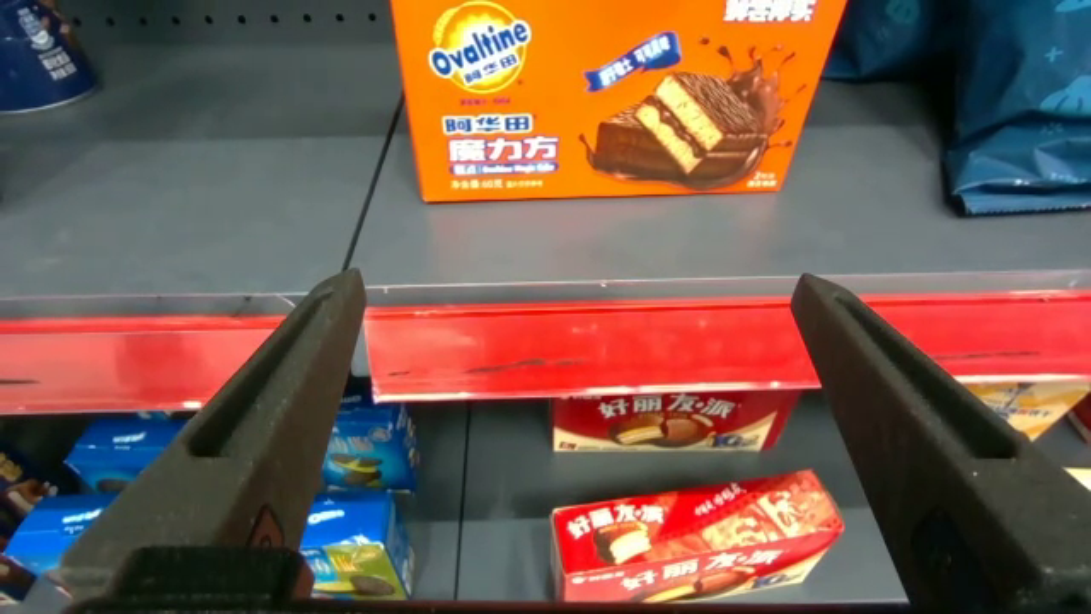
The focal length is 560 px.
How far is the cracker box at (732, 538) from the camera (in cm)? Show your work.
Physical size ≈ 25.4 cm
Edge pixels: (555, 565), (841, 522)
Size in pixels = sqrt((841 - 555)^2 + (565 - 522)^2) = 289 px
Depth = focal length * physical size / size in pixels = 560 * 25.4 / 289 = 49.2 cm
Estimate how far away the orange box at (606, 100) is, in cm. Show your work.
Physical size ≈ 18.3 cm
Edge pixels: (408, 100), (810, 100)
Size in pixels = 810 - 408 = 402 px
Depth = focal length * physical size / size in pixels = 560 * 18.3 / 402 = 25.5 cm
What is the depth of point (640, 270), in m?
0.247
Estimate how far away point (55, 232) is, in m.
0.261
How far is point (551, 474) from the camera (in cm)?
62.0
